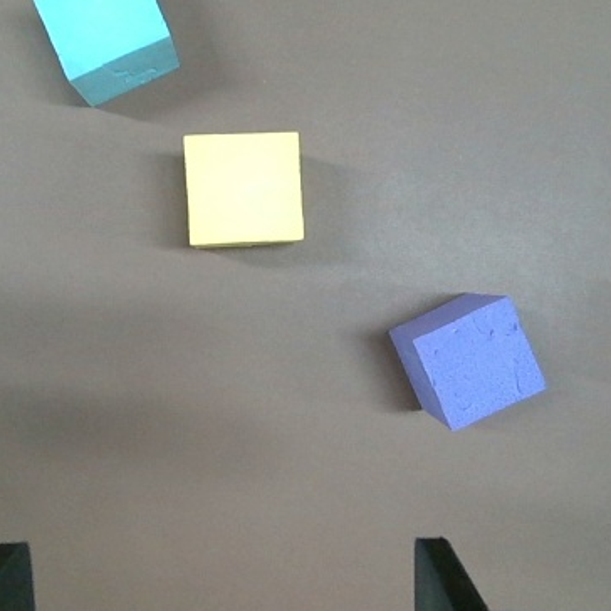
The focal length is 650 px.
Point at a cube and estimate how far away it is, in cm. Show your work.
Position in the image: (98, 5)
Edges: (54, 45), (155, 1)
Size in the image = sqrt((155 - 54)^2 + (45 - 1)^2) = 110 px
Real size ≈ 6.0 cm
Depth = focal length * real size / size in the image = 650 * 6.0 / 110 = 35.5 cm
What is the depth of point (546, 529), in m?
0.438
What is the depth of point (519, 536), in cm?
43.7
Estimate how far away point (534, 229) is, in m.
0.425
